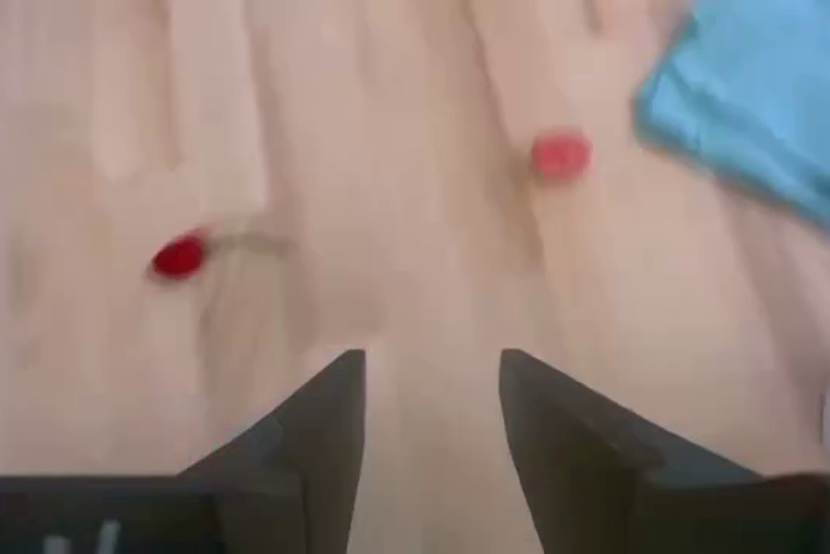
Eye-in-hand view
> how far the light blue folded cloth seen at (780, 108) from gripper fingers
(in millimeters) No need to be exact. Digits only.
306
